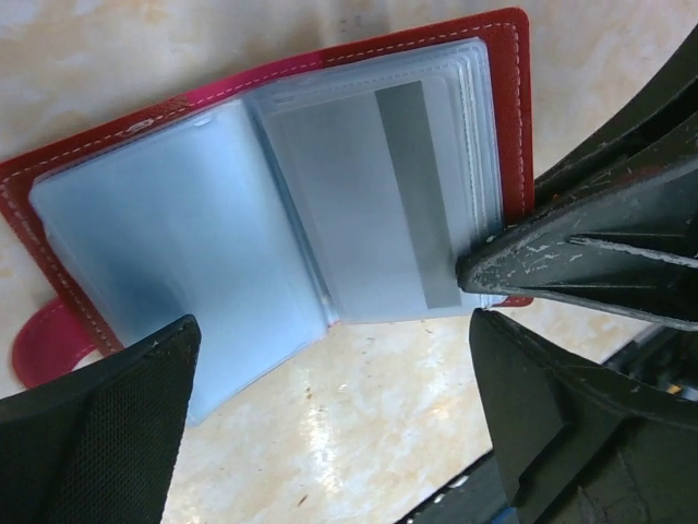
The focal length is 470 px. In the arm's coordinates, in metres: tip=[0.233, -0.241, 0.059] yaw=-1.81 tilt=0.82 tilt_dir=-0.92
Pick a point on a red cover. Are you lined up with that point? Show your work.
Red cover: at (498, 26)
Spot straight below the gripper: (302, 300)
Gap right in the picture ≈ 0.033 m
Gap up in the picture ≈ 0.086 m
Picture right, in the arm's axes = (cos(yaw), sin(yaw)) = (cos(-1.81), sin(-1.81)) = (-0.237, -0.972)
Picture up, in the arm's axes = (-sin(yaw), cos(yaw)) = (0.972, -0.237)
Move = gap right * picture right + gap up * picture up = 0.033 * (-0.237, -0.972) + 0.086 * (0.972, -0.237) = (0.076, -0.052) m
New position = tip + move = (0.233, -0.241) + (0.076, -0.052) = (0.309, -0.293) m
Distance to move = sqrt(0.076^2 + (-0.052)^2) = 0.092 m
Lined up (within 0.02 m)? 0.092 >= 0.02, so no
